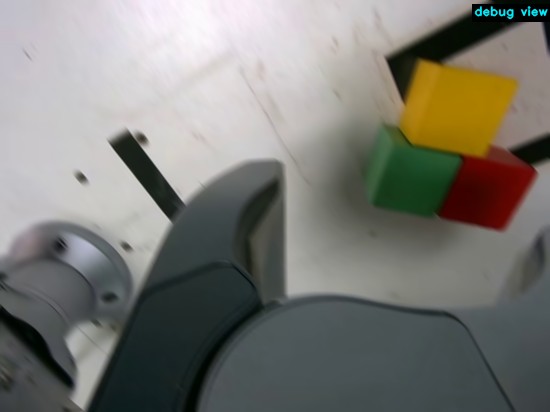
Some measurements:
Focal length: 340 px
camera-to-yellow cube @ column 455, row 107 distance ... 6.8 inches
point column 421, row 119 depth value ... 7.0 inches
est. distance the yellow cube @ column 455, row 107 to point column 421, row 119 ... 0.7 inches
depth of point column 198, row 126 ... 9.1 inches
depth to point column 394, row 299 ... 11.2 inches
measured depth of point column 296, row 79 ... 8.2 inches
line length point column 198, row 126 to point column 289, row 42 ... 3.2 inches
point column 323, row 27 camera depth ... 7.6 inches
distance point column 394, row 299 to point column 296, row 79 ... 7.7 inches
